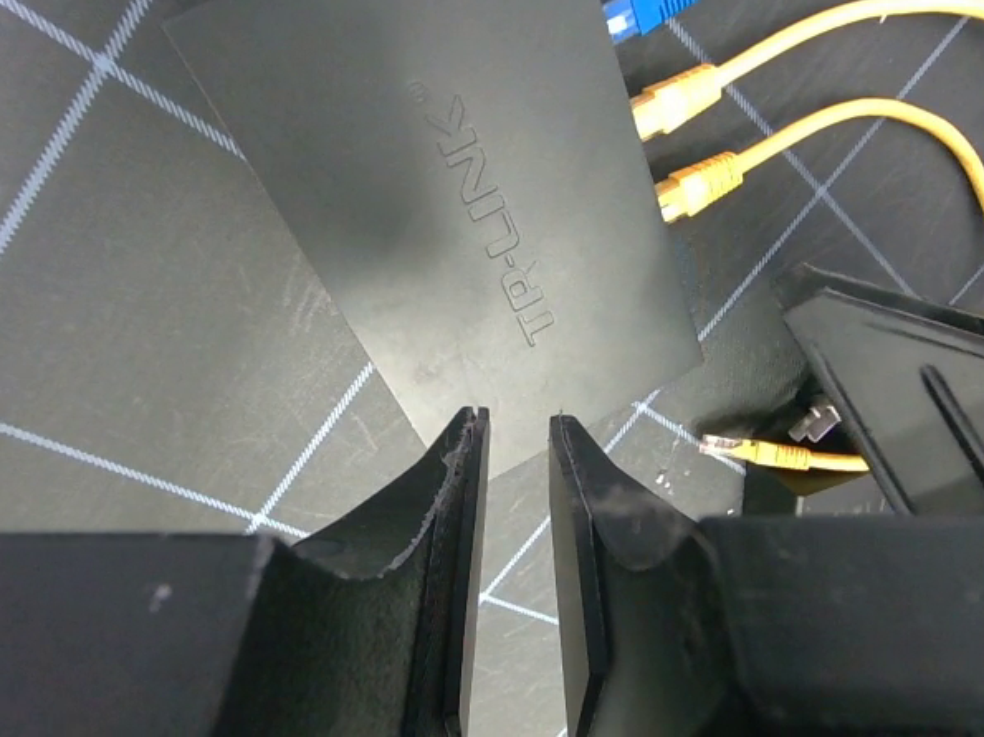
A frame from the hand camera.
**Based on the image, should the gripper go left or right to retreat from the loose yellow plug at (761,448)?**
Left.

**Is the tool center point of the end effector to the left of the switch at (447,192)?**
No.

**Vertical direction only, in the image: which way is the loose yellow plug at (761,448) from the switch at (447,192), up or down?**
Down.

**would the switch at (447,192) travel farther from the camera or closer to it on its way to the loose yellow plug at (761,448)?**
Farther.

